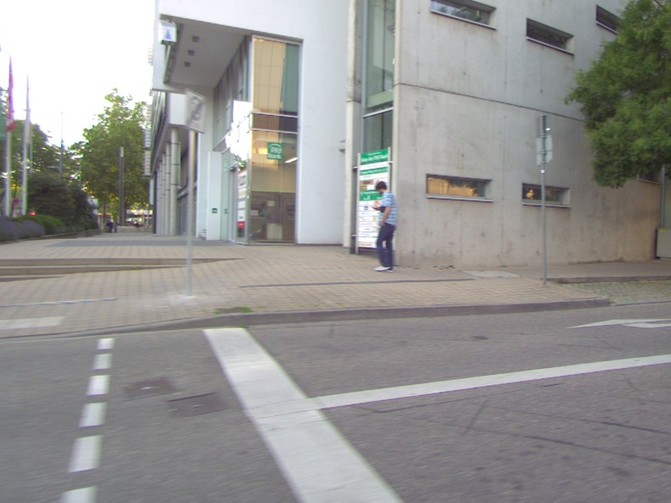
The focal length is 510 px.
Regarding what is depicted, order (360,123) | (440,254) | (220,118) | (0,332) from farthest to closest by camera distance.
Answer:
(220,118) > (360,123) > (440,254) > (0,332)

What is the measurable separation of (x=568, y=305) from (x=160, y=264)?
27.9 feet

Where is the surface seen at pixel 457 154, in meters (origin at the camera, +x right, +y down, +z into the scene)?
(3.06, -2.32, 12.52)

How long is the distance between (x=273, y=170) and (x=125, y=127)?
65654 millimetres

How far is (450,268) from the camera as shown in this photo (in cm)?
1232

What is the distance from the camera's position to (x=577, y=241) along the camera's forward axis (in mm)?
15003

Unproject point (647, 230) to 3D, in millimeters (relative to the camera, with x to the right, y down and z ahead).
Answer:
(11373, -722, 17910)

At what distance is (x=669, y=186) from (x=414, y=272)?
14442mm

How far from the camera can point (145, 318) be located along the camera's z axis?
706 centimetres

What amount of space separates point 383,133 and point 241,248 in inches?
202

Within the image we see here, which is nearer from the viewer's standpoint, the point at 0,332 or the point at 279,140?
the point at 0,332

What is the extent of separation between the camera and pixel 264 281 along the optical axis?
985 cm

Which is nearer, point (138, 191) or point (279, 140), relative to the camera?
point (279, 140)

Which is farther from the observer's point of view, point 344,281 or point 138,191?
point 138,191

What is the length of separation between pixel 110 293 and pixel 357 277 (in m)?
4.49

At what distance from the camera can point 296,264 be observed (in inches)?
444

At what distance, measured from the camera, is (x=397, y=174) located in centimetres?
1184

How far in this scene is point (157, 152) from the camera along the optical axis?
1627 inches

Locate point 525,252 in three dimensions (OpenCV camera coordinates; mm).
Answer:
(5273, 31, 13822)

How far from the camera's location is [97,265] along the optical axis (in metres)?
11.0

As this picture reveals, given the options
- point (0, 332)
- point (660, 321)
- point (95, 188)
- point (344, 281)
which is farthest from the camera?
point (95, 188)

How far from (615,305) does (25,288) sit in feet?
35.3

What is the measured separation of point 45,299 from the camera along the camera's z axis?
8448mm
